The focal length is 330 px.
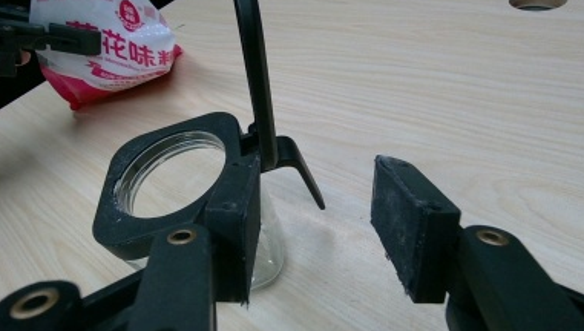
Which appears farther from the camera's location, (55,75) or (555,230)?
(55,75)

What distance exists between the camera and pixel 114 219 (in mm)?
149

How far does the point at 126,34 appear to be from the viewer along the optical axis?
1.015 feet

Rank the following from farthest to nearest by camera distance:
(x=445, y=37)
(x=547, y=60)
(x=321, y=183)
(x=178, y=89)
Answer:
(x=178, y=89)
(x=445, y=37)
(x=547, y=60)
(x=321, y=183)

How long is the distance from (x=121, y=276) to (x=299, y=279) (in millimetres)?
125

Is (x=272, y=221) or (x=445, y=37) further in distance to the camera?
(x=445, y=37)

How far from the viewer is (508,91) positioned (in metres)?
0.265

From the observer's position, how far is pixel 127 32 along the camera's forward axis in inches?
12.16

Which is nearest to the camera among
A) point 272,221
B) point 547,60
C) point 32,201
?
point 272,221

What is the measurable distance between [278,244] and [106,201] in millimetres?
100

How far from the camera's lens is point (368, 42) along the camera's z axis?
0.359 meters

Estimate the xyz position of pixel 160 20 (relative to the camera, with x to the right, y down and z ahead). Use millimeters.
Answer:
(-129, -142, 322)

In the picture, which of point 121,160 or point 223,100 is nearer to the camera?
point 121,160

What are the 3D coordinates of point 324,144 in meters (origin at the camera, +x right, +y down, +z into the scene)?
(0.026, -0.017, 0.269)

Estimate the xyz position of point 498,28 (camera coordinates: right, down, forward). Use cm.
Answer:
(20.4, -13.6, 32.6)

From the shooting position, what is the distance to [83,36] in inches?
11.59

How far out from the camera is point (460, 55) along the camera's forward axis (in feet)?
1.015

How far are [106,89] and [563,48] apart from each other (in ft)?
1.431

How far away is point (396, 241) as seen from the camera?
8.5cm

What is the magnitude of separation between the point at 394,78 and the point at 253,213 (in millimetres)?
266

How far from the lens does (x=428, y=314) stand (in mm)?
171

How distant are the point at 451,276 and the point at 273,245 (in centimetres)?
14.5

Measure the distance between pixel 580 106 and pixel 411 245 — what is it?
0.251 m
